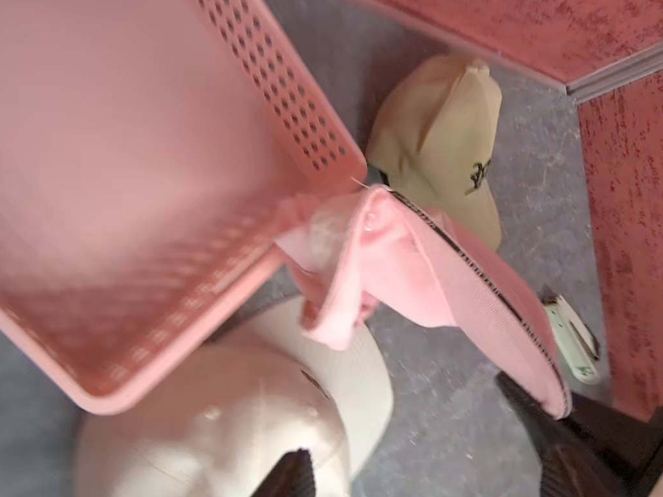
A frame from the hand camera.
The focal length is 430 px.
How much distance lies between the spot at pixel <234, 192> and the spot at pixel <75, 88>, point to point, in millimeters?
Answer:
130 millimeters
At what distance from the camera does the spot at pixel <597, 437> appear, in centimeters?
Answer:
20 centimeters
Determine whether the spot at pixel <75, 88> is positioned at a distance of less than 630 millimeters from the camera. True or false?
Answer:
true
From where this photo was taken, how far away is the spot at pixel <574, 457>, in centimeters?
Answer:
8 centimeters
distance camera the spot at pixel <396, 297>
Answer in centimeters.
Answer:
25 centimeters
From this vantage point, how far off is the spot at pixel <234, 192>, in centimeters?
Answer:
42 centimeters
